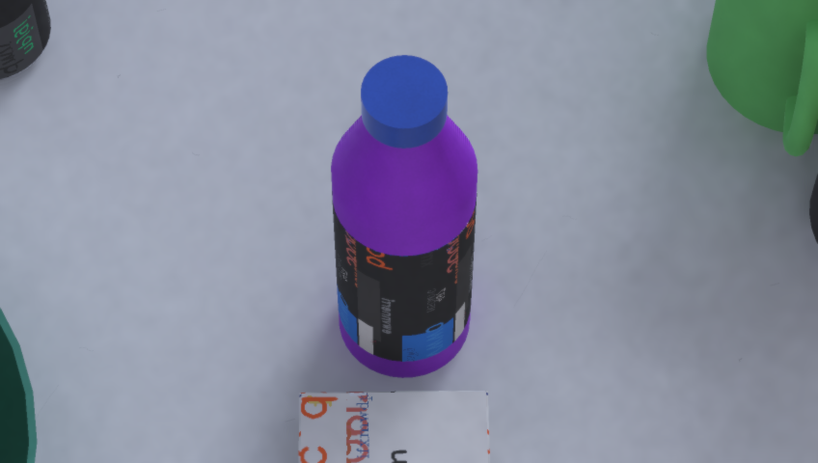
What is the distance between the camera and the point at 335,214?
0.868 metres

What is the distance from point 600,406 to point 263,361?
136 millimetres

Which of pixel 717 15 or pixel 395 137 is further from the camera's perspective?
pixel 717 15

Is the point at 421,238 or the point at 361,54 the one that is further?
the point at 361,54

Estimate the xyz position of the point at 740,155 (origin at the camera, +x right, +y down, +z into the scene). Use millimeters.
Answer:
(140, -32, 998)

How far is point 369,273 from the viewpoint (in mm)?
876

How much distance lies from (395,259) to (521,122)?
6.47 inches

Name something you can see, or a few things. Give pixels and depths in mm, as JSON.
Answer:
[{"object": "bottle", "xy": [404, 223], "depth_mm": 840}]

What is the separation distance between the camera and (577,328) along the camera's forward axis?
3.141 ft

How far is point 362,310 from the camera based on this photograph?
0.907 metres

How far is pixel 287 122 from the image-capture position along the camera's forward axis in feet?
3.298

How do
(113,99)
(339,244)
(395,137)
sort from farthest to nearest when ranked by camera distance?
(113,99) → (339,244) → (395,137)

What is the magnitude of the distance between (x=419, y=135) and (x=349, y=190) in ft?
0.150

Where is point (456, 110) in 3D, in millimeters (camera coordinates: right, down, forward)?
(20, -52, 1008)

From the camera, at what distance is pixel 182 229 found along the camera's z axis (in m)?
0.980

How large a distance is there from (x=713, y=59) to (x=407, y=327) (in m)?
0.198

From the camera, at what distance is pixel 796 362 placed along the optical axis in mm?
950

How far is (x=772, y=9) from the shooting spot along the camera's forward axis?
0.936m
